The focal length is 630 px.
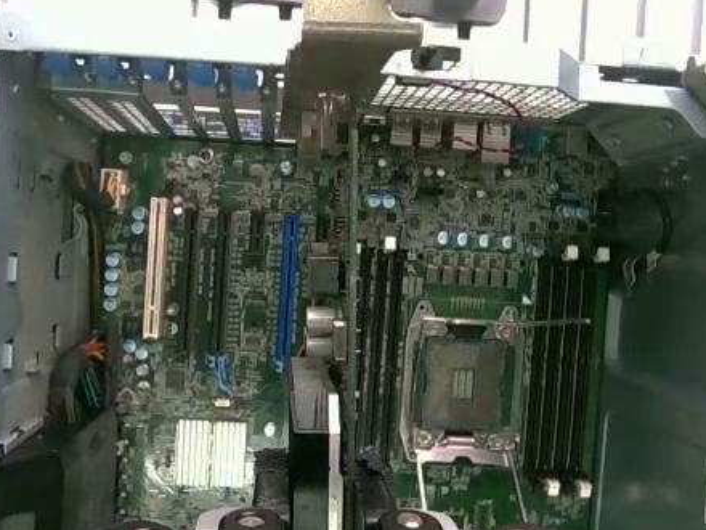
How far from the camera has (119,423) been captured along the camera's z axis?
380 millimetres

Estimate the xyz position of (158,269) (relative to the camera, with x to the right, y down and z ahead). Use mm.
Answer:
(-118, 2, 373)

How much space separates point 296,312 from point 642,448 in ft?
0.707

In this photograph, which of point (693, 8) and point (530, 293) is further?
point (693, 8)

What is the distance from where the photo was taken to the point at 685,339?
34.3cm

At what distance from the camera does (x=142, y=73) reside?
27.7 cm

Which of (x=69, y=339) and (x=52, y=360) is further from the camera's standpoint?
(x=69, y=339)

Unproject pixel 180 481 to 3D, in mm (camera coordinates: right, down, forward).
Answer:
(-107, 135, 383)

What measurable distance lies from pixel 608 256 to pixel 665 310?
65mm

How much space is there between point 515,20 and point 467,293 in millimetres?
187

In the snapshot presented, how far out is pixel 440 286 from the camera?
0.409 m

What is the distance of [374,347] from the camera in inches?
15.83

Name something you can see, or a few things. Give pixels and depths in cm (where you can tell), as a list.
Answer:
- pale metal end bracket (340, 28)
- motherboard (209, 347): 38.8 cm
- gpu (316, 474): 12.9 cm

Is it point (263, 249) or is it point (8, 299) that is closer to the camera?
point (8, 299)

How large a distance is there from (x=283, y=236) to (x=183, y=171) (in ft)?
0.245

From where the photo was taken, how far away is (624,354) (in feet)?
1.326

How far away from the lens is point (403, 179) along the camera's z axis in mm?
404

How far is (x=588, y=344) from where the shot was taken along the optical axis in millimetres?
420
